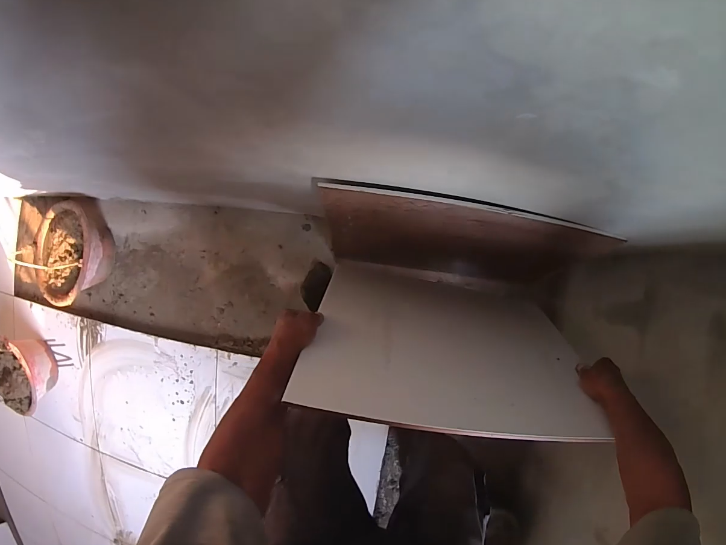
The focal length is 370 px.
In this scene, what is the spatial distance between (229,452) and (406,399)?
0.723 feet

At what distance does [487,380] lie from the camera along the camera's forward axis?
50.0cm

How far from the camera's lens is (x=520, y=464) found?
1017 millimetres

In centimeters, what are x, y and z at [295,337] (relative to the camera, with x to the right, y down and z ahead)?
(-9.1, 8.7, 49.2)

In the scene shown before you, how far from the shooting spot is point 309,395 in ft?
1.349

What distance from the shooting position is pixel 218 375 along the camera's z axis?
97.1 cm

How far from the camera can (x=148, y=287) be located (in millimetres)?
1013

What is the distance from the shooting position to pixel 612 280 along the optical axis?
0.692 m

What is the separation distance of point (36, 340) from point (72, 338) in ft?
0.648

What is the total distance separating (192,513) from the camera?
22.0 centimetres

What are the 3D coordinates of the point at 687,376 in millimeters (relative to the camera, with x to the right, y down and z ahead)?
(555, 173, 434)

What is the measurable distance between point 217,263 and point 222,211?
0.150m

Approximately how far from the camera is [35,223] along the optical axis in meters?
1.038

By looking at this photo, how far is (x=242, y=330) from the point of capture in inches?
40.02

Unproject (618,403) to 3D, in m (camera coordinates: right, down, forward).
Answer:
(0.370, 0.187, 0.419)

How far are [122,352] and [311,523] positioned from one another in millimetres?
875

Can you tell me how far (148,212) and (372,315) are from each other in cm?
83.3
